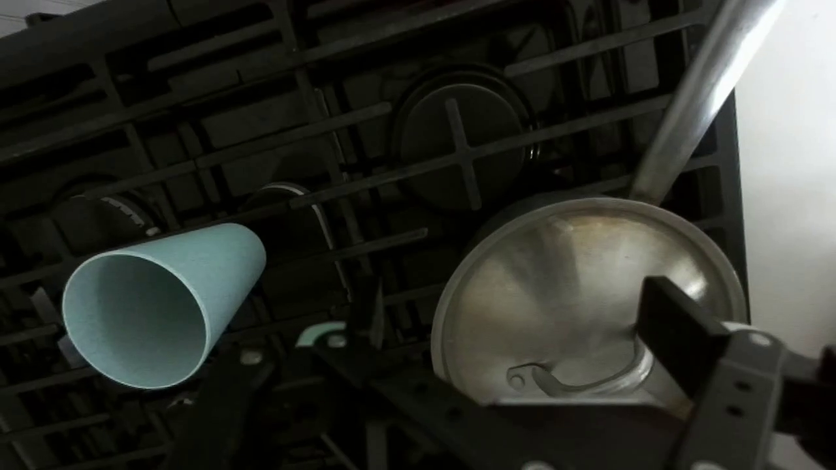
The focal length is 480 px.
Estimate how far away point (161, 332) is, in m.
0.332
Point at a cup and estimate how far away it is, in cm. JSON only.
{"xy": [155, 294], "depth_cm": 34.6}
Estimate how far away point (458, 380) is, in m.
0.326
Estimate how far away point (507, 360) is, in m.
0.315
